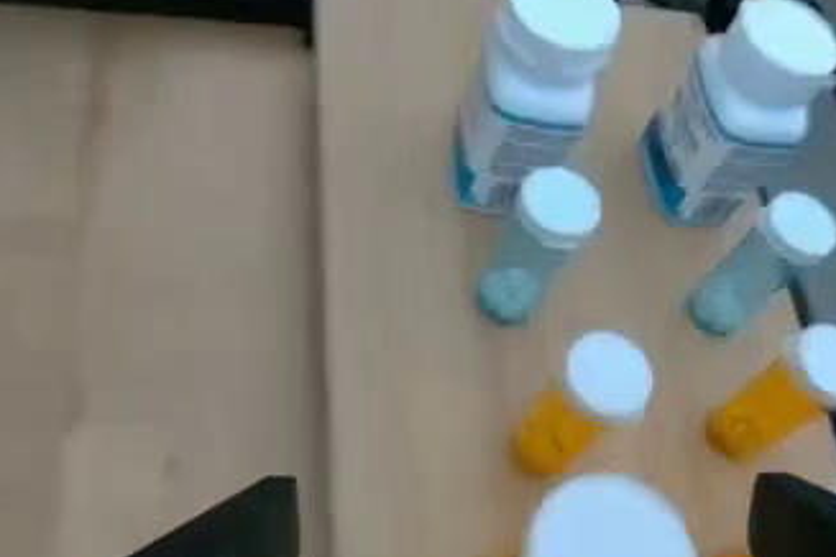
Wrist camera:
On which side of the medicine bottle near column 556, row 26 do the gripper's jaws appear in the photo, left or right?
left
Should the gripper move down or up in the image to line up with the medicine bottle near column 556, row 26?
up
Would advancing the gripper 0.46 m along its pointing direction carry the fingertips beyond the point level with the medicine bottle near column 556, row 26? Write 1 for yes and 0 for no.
1
